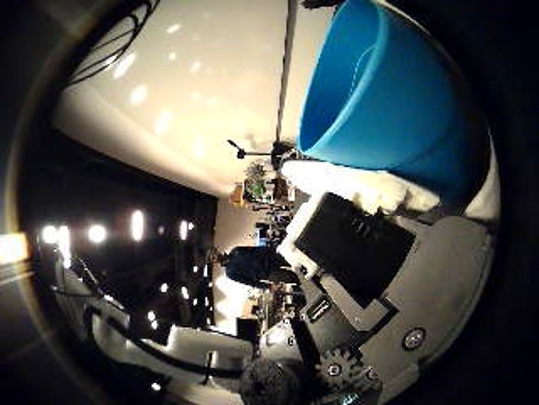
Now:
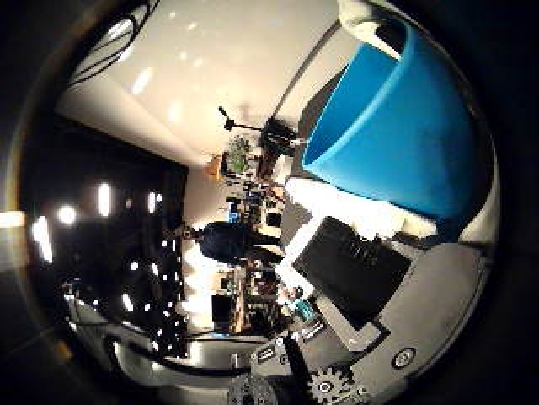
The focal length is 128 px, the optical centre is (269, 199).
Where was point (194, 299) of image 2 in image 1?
[224, 325]
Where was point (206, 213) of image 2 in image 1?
[235, 240]
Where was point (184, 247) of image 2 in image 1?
[215, 273]
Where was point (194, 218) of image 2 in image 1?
[224, 245]
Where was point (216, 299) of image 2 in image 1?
[241, 321]
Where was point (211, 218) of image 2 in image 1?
[240, 244]
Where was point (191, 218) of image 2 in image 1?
[221, 245]
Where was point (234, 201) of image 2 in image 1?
[263, 227]
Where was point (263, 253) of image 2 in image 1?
[286, 274]
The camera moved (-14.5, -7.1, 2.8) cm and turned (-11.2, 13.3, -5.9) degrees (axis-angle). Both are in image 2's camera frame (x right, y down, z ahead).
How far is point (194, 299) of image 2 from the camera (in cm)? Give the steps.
Same point in image 1: (224, 325)
Lens distortion: too large to triangulate
Depth by eye ~ 513.9 cm
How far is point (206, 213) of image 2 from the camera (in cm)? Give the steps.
Same point in image 1: (235, 240)
Lens distortion: small
With the camera's turn undone = (235, 240) rotated by (11.2, -13.3, 5.9) degrees = (200, 211)
Shift in x = 200 - 206 = -6 px, too small to triangulate
Depth by eye ~ 577.7 cm
